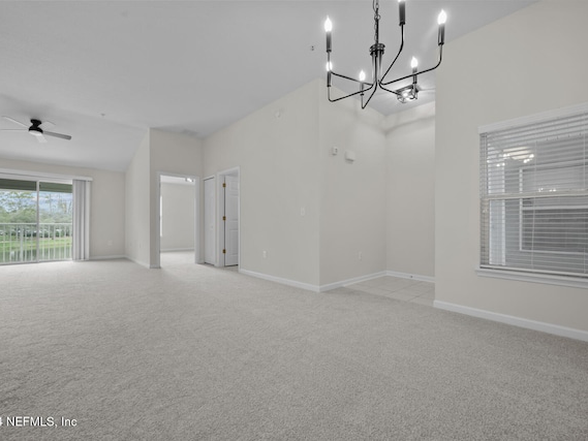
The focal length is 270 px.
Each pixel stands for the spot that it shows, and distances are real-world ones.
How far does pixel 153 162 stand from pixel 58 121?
5.57 feet

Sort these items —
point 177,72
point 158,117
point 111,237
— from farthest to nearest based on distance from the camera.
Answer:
point 111,237 → point 158,117 → point 177,72

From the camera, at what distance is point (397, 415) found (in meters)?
1.36

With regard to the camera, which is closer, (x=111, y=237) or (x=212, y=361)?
(x=212, y=361)

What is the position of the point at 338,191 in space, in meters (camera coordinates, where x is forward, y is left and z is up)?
(4.08, -0.66, 0.43)

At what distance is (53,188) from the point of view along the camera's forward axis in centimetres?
696

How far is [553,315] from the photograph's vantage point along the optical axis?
2362mm

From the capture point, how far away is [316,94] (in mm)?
3764

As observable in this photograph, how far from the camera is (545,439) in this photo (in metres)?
1.22

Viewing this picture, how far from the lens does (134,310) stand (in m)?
3.02

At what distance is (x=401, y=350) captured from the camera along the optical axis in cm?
205

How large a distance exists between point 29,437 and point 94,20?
10.8ft

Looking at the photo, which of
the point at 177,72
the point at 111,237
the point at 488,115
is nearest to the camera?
the point at 488,115

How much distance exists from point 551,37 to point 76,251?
9355mm

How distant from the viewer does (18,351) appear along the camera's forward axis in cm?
205

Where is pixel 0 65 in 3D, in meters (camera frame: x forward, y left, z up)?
(3.35, 3.56, 1.88)

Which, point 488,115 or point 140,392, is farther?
point 488,115

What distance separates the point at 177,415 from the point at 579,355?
8.89 feet

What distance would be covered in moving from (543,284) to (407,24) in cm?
274

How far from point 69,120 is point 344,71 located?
5.04 m

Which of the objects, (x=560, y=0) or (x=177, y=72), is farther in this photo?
(x=177, y=72)

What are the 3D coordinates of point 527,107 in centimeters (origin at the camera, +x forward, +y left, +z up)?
(250, -214, 103)

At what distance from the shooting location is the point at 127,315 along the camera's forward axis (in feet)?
9.36
